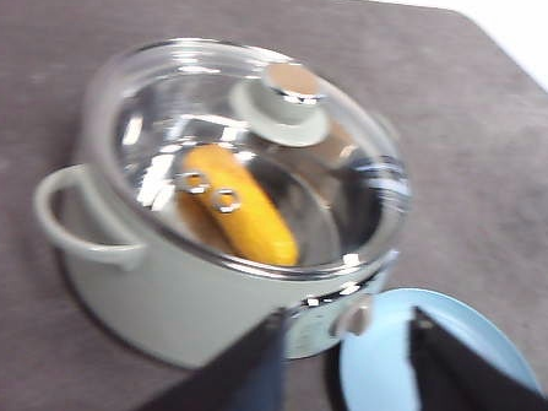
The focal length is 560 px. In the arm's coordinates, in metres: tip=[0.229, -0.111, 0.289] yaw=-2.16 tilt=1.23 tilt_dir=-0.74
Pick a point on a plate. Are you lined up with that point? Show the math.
Plate: pixel (376, 372)
Spot straight below the gripper: below the picture
Gap right in the picture ≈ 0.137 m
Gap up in the picture ≈ 0.180 m
Picture right, in the arm's axes = (cos(yaw), sin(yaw)) = (cos(-2.16), sin(-2.16)) = (-0.556, -0.831)
Picture up, in the arm's axes = (-sin(yaw), cos(yaw)) = (0.831, -0.556)
Move = gap right * picture right + gap up * picture up = 0.137 * (-0.556, -0.831) + 0.180 * (0.831, -0.556) = (0.073, -0.214) m
Target = tip + move = (0.229, -0.111) + (0.073, -0.214) = (0.302, -0.325) m
Distance to move = sqrt(0.073^2 + (-0.214)^2) = 0.226 m
Lined up (within 0.02 m)? 0.226 >= 0.02, so no
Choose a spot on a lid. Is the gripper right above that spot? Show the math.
Lid: pixel (250, 162)
Spot straight below the gripper: below the picture
Gap right in the picture ≈ -0.010 m
Gap up in the picture ≈ 0.311 m
Picture right, in the arm's axes = (cos(yaw), sin(yaw)) = (cos(-2.16), sin(-2.16)) = (-0.556, -0.831)
Picture up, in the arm's axes = (-sin(yaw), cos(yaw)) = (0.831, -0.556)
Move = gap right * picture right + gap up * picture up = -0.010 * (-0.556, -0.831) + 0.311 * (0.831, -0.556) = (0.264, -0.165) m
Target = tip + move = (0.229, -0.111) + (0.264, -0.165) = (0.493, -0.276) m
Distance to move = sqrt(0.264^2 + (-0.165)^2) = 0.311 m
Lined up (within 0.02 m)? 0.311 >= 0.02, so no
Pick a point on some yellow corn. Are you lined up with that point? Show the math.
Yellow corn: pixel (259, 236)
Spot straight below the gripper: below the picture
Gap right in the picture ≈ 0.007 m
Gap up in the picture ≈ 0.222 m
Picture right, in the arm's axes = (cos(yaw), sin(yaw)) = (cos(-2.16), sin(-2.16)) = (-0.556, -0.831)
Picture up, in the arm's axes = (-sin(yaw), cos(yaw)) = (0.831, -0.556)
Move = gap right * picture right + gap up * picture up = 0.007 * (-0.556, -0.831) + 0.222 * (0.831, -0.556) = (0.181, -0.129) m
Target = tip + move = (0.229, -0.111) + (0.181, -0.129) = (0.410, -0.240) m
Distance to move = sqrt(0.181^2 + (-0.129)^2) = 0.222 m
Lined up (within 0.02 m)? 0.222 >= 0.02, so no
